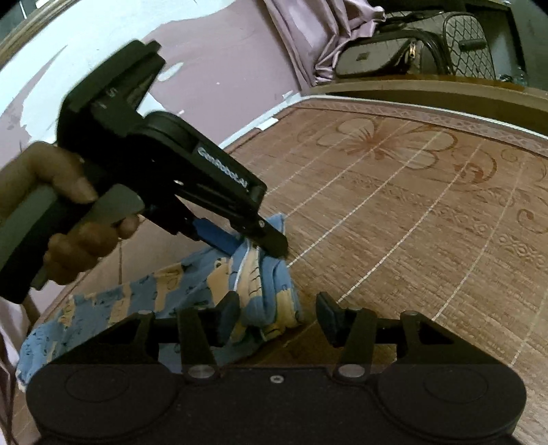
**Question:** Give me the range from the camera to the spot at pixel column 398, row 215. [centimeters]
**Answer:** 18.9 centimetres.

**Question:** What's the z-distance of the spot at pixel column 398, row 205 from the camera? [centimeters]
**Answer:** 19.7 centimetres.

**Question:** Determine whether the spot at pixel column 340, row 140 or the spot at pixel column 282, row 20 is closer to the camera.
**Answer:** The spot at pixel column 340, row 140.

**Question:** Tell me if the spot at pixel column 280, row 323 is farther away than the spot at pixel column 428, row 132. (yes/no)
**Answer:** No.

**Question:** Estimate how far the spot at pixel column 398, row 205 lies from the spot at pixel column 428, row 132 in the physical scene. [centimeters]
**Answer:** 13.8 centimetres.

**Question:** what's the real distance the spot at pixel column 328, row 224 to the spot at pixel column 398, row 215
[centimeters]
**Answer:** 6.1 centimetres.

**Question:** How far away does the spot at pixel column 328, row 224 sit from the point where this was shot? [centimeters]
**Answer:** 21.9 centimetres.

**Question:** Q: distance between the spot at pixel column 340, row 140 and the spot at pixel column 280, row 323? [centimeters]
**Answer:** 26.2 centimetres.

